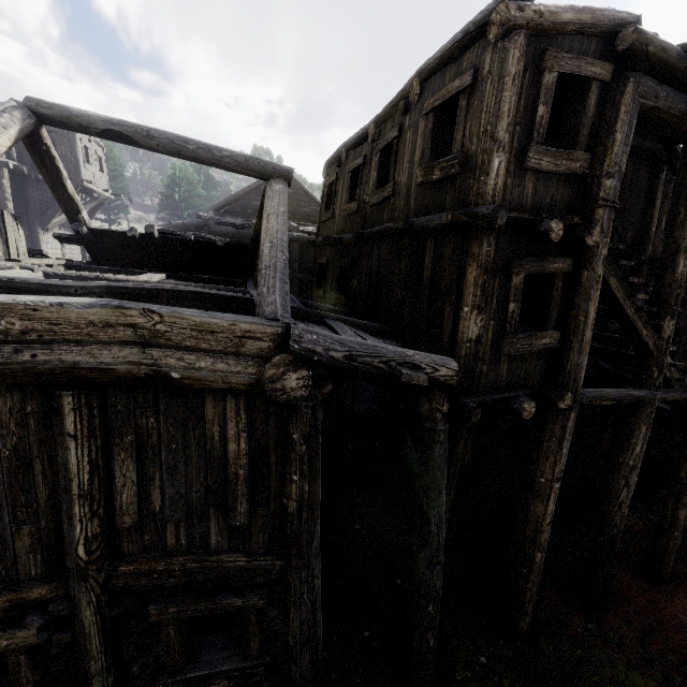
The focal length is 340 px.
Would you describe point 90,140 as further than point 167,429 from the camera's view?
Yes

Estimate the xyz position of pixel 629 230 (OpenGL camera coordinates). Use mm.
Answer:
(7430, 2941, -8922)

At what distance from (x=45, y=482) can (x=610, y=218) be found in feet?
27.8

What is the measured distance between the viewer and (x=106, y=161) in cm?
3572

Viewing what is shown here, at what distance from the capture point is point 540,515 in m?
6.41

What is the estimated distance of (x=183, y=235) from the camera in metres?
9.62

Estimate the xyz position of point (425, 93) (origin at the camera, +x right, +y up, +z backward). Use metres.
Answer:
(1.55, 4.70, -6.47)

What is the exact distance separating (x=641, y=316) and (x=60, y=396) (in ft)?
29.4

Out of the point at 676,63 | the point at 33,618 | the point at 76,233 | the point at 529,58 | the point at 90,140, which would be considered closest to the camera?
the point at 33,618

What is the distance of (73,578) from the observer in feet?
12.3

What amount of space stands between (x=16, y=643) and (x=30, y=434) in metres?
2.37

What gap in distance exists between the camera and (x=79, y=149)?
17.7 m

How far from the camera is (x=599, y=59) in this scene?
203 inches

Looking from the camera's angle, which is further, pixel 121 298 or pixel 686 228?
pixel 686 228

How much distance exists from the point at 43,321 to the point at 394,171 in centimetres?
685

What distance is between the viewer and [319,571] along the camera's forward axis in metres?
4.80

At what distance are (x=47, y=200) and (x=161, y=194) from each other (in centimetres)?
1717

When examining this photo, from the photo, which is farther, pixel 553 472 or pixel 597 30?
pixel 553 472

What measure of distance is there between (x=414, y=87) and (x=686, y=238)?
5817mm

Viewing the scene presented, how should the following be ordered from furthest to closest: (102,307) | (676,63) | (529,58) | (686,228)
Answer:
1. (686,228)
2. (676,63)
3. (529,58)
4. (102,307)

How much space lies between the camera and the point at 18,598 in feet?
12.1

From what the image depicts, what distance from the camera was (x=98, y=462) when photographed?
365cm

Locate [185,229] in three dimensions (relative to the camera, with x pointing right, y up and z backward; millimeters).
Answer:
(-11740, 8476, -25469)
